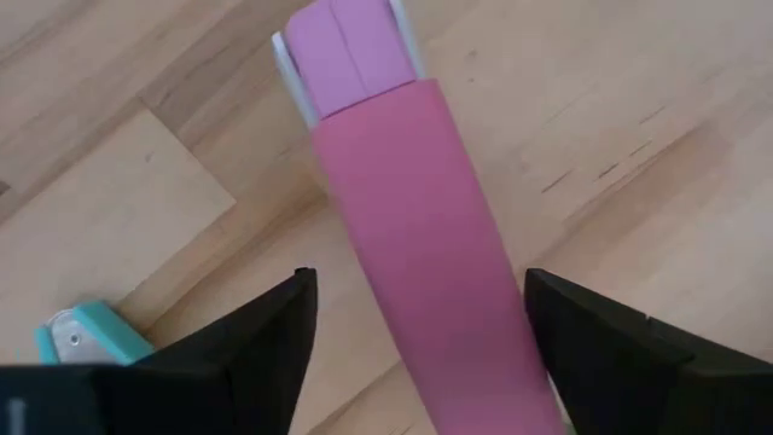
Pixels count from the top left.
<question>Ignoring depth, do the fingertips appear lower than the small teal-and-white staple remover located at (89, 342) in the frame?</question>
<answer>No.</answer>
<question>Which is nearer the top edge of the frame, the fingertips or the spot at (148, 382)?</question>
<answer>The fingertips are closer to the top edge than the spot at (148, 382).</answer>
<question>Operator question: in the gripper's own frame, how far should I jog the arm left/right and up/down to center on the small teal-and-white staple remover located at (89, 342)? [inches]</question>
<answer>To center the small teal-and-white staple remover located at (89, 342) on the tool axis, the gripper moves 4 inches to the left and 1 inch down.</answer>
